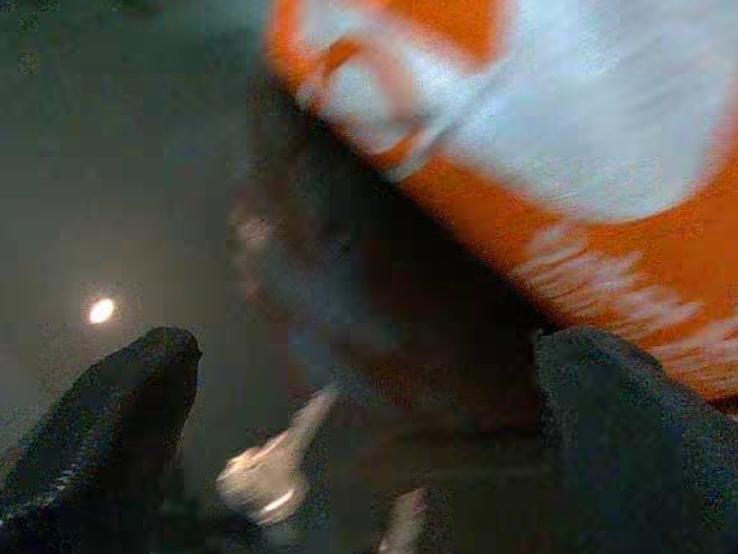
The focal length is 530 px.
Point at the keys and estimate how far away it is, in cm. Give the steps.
Position in the image: (267, 474)
Opposite edges: (244, 513), (325, 390)
Span in the image = sqrt((325 - 244)^2 + (513 - 390)^2) = 147 px
True span: about 5.4 cm
Distance = focal length * true span / span in the image = 530 * 5.4 / 147 = 19.5 cm
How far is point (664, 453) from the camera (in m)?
0.069
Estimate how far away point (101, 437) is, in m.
0.065
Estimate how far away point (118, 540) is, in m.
0.067
